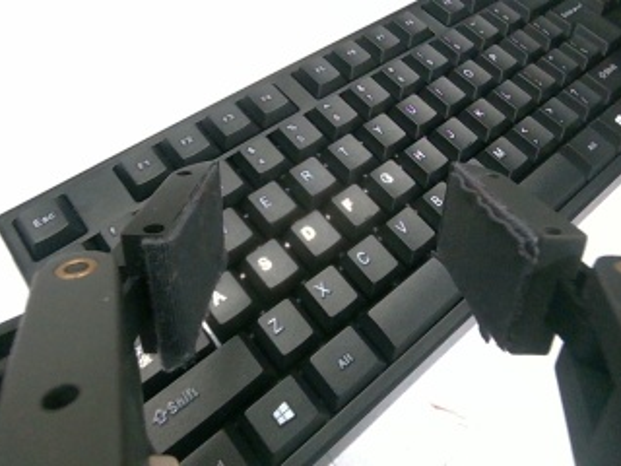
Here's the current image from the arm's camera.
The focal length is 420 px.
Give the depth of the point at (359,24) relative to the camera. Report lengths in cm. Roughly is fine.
24 centimetres.
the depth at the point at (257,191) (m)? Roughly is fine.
0.15 metres.
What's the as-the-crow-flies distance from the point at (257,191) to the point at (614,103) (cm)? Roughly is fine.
17 centimetres.
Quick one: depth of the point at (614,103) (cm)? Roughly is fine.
20 centimetres.
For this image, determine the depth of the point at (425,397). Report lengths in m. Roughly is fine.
0.14 metres.
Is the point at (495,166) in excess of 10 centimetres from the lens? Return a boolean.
True
